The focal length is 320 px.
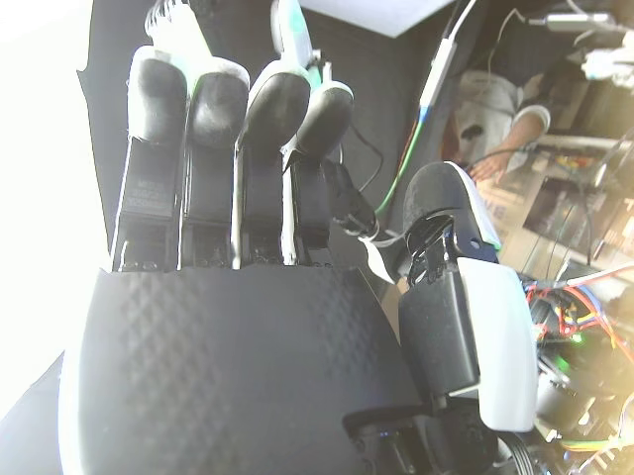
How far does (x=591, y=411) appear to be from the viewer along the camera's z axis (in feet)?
0.911

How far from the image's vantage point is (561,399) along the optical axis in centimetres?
28.9
